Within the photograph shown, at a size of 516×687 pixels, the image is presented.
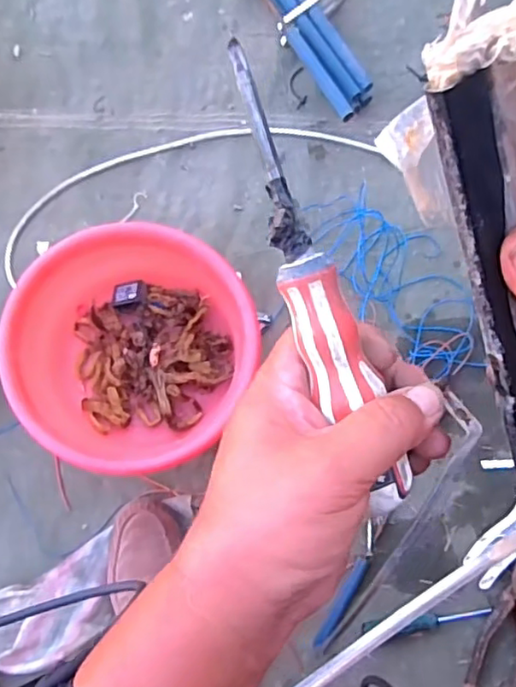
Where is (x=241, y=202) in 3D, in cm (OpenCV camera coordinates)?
(-1.8, -16.6, 75.8)

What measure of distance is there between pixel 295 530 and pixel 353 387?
6.4cm

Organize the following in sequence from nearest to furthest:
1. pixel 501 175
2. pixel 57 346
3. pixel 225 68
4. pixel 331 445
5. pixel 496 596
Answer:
pixel 501 175 → pixel 331 445 → pixel 496 596 → pixel 57 346 → pixel 225 68

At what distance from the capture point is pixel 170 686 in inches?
8.23

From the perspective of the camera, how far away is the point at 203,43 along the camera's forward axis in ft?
2.593

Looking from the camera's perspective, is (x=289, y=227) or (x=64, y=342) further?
(x=64, y=342)

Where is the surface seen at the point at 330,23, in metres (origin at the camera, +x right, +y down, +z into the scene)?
(0.085, -0.364, 0.737)

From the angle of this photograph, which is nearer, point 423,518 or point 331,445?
point 331,445

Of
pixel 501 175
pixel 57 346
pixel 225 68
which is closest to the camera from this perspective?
pixel 501 175

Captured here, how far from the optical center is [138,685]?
20.9 cm

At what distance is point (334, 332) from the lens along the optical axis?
0.801ft

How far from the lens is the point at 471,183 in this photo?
0.194m

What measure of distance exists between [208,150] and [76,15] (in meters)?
0.238

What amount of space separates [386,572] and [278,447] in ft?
1.678

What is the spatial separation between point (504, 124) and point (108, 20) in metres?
0.742

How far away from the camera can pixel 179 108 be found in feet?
2.539

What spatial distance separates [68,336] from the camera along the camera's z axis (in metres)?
0.720

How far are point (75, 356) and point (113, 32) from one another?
403 millimetres

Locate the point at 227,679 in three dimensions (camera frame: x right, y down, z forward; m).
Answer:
(-0.012, 0.128, 0.221)

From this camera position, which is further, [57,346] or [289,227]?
[57,346]

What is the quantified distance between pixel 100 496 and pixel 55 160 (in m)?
0.414

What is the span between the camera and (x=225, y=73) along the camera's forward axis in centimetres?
78.5

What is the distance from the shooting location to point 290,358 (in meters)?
0.263
